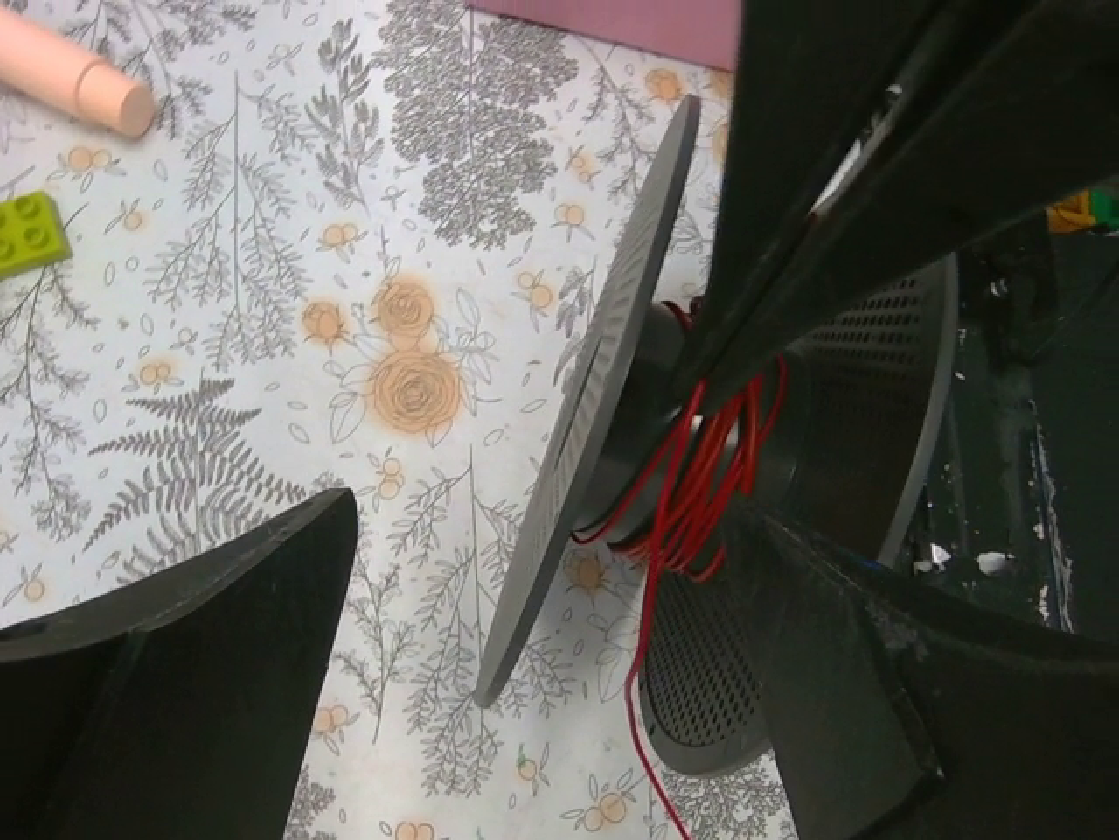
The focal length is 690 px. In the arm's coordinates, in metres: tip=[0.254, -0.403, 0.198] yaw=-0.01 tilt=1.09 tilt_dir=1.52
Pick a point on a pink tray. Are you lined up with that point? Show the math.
Pink tray: pixel (693, 30)
Going straight down, the gripper lands at: (512, 542)
Gap right in the image ≈ 0.088 m
Gap up in the image ≈ 0.259 m
Image right, in the arm's axes = (cos(yaw), sin(yaw)) = (cos(-0.01), sin(-0.01)) = (1.000, -0.010)
Image up, in the arm's axes = (-sin(yaw), cos(yaw)) = (0.010, 1.000)
Move = gap right × image right + gap up × image up = 0.088 × (1.000, -0.010) + 0.259 × (0.010, 1.000) = (0.091, 0.258) m
Target = tip + move = (0.254, -0.403) + (0.091, 0.258) = (0.345, -0.145) m
Length of the move = √(0.091² + 0.258²) = 0.274 m
Lined up (within 0.02 m)? 0.274 ≥ 0.02, so no
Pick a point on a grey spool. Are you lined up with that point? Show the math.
Grey spool: pixel (880, 438)
Going straight down, the gripper lands at: (512, 542)
Gap right in the image ≈ 0.081 m
Gap up in the image ≈ 0.018 m
Image right, in the arm's axes = (cos(yaw), sin(yaw)) = (cos(-0.01), sin(-0.01)) = (1.000, -0.010)
Image up, in the arm's axes = (-sin(yaw), cos(yaw)) = (0.010, 1.000)
Move = gap right × image right + gap up × image up = 0.081 × (1.000, -0.010) + 0.018 × (0.010, 1.000) = (0.081, 0.017) m
Target = tip + move = (0.254, -0.403) + (0.081, 0.017) = (0.335, -0.386) m
Length of the move = √(0.081² + 0.017²) = 0.083 m
Lined up (within 0.02 m)? 0.083 ≥ 0.02, so no
